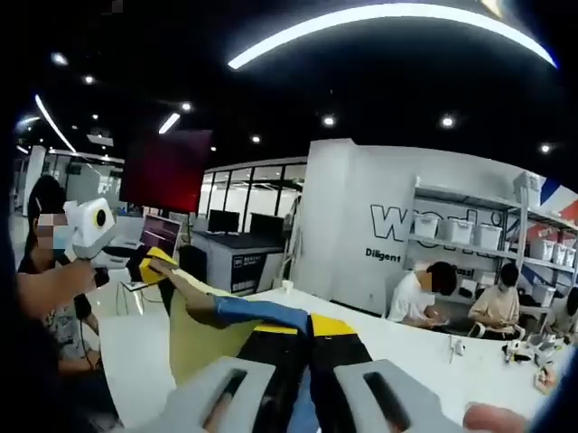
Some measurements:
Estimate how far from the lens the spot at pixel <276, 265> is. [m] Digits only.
2.936
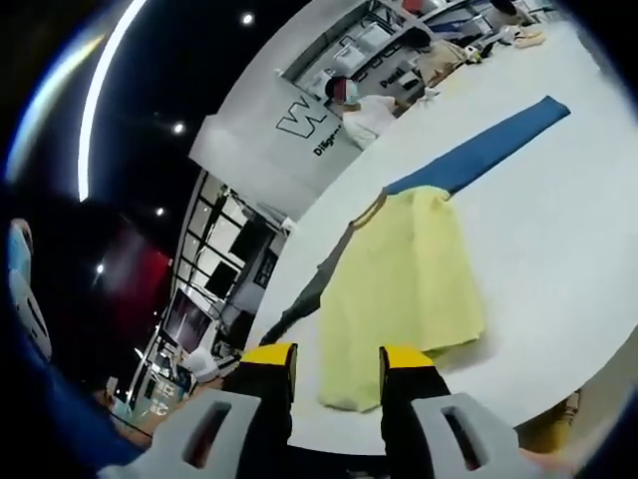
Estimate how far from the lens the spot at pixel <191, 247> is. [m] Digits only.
4.233
